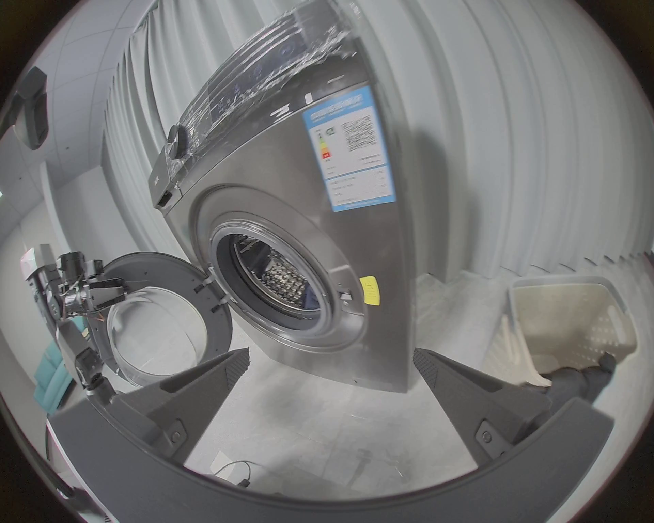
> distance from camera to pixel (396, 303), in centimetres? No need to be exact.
24 centimetres.
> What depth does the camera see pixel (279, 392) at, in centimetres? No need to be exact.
59 centimetres.
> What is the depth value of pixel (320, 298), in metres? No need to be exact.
0.31 metres.
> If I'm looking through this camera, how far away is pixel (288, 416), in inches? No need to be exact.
20 inches.
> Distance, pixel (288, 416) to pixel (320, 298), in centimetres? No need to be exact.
55 centimetres.
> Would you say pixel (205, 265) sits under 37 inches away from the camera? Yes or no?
Yes.
